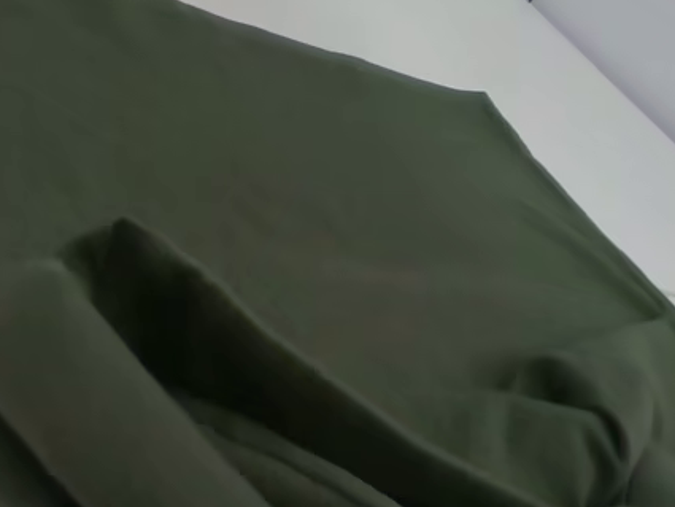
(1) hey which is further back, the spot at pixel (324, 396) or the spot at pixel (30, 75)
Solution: the spot at pixel (30, 75)
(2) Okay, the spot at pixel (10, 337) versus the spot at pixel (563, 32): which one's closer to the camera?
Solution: the spot at pixel (10, 337)
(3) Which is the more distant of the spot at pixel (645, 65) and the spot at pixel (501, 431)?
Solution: the spot at pixel (645, 65)
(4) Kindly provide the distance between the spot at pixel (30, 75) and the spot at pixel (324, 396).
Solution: ~0.183 m
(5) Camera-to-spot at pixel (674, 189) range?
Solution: ~0.878 m
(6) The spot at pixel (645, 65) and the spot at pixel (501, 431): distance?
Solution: ~0.819 m
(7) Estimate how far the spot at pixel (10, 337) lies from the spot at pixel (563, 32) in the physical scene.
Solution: ~1.035 m
